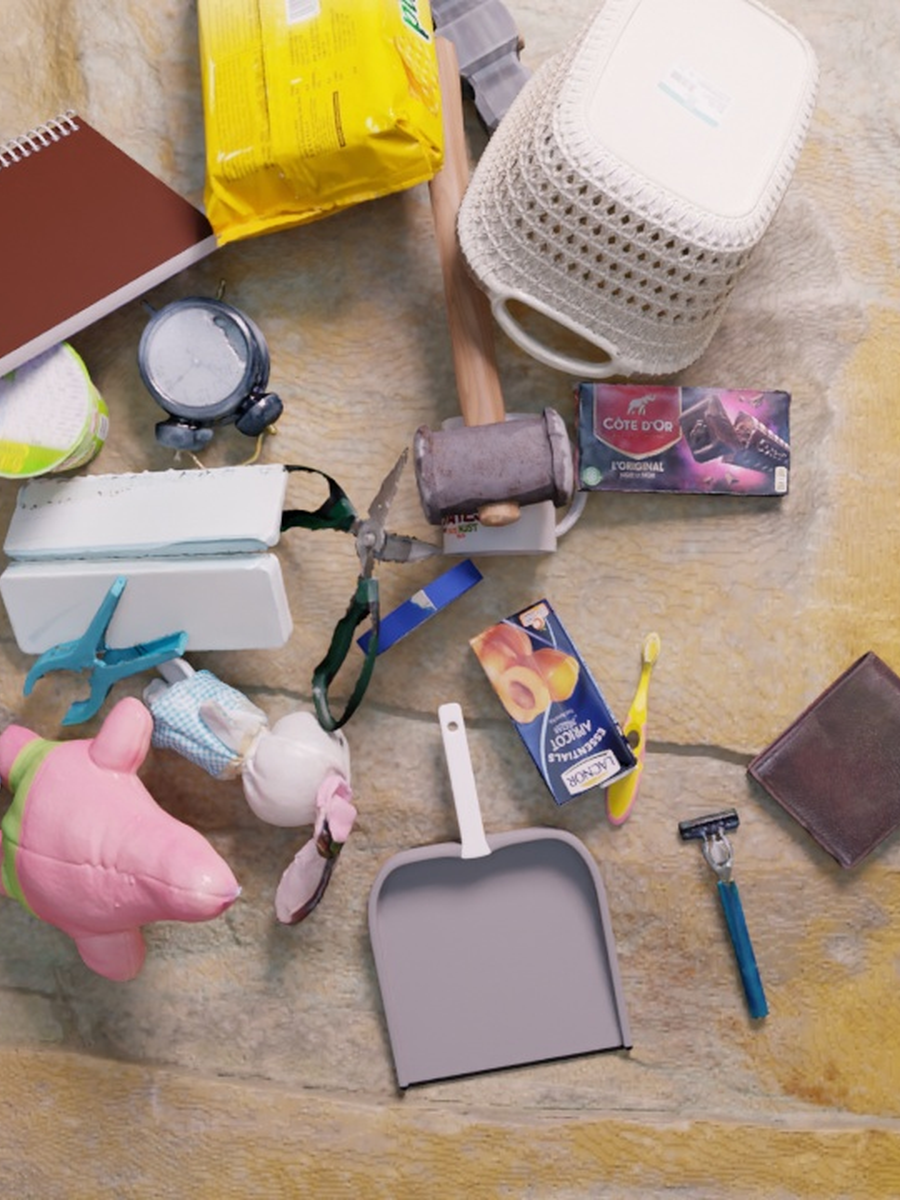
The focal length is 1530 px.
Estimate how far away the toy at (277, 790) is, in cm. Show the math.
Endpoints: (163, 663), (324, 894)
Physical size ≈ 19.1 cm
Size in the image = √((324 − 163)² + (894 − 663)²) = 282 px
Distance = focal length × physical size / size in the image = 1530 × 19.1 / 282 = 103.6 cm
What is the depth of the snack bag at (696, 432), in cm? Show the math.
Endpoints: (577, 438), (789, 444)
Physical size ≈ 14.4 cm
Size in the image = √((789 − 577)² + (444 − 438)²) = 212 px
Distance = focal length × physical size / size in the image = 1530 × 14.4 / 212 = 103.9 cm
